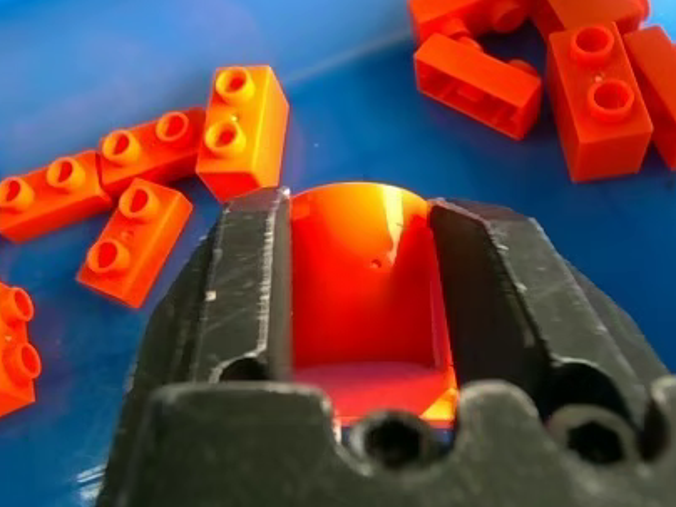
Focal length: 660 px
What's the straight distance from the surface at (447, 87) over to the surface at (307, 12)? A rough figure will do.
Answer:
4cm
I want to know how far the surface at (295, 283) is from the camera. A rough figure will do.
Answer:
11cm
Can you tell how far the surface at (198, 297) is from the camera? A rough figure will do.
Answer:
7cm
Tell me the distance from the viewpoint to the surface at (450, 303). A rough figure will do.
Answer:
10cm
Who's farther from the camera here, the surface at (307, 12) or the surface at (437, 405)?
Answer:
the surface at (307, 12)
